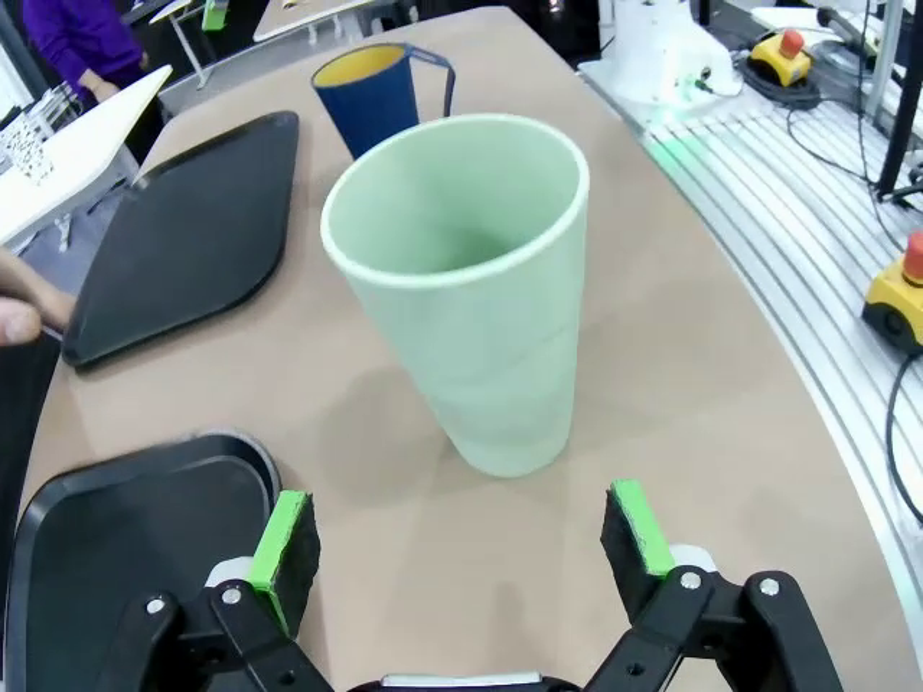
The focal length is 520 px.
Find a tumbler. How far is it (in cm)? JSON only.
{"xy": [462, 289], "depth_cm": 13.6}
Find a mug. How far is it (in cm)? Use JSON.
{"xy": [378, 90], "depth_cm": 34.4}
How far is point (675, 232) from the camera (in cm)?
34.4
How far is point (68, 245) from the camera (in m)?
2.299
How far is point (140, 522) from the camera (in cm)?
29.1
